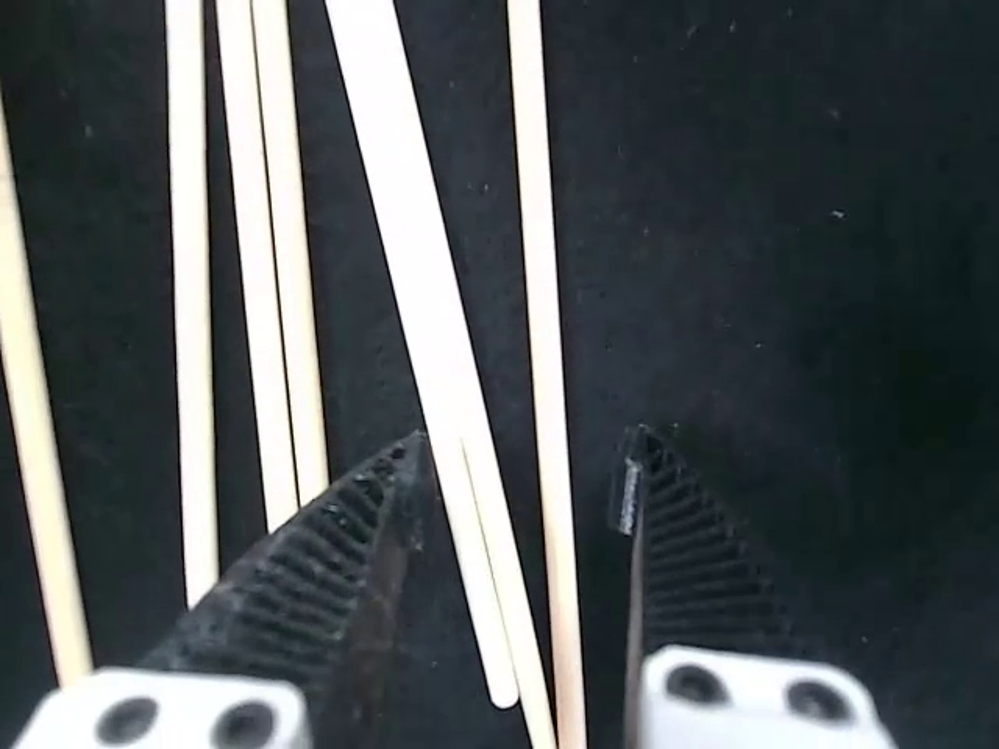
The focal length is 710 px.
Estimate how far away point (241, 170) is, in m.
0.14
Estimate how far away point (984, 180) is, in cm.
14.1
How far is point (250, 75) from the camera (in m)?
0.13
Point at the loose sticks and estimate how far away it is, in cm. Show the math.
Pixel: (425, 345)
Endpoints: (416, 380), (475, 366)
Apparent size = sqrt((475 - 416)**2 + (380 - 366)**2) = 61 px
Physical size ~ 1.2 cm
Distance = focal length * physical size / apparent size = 710 * 1.2 / 61 = 14.0 cm
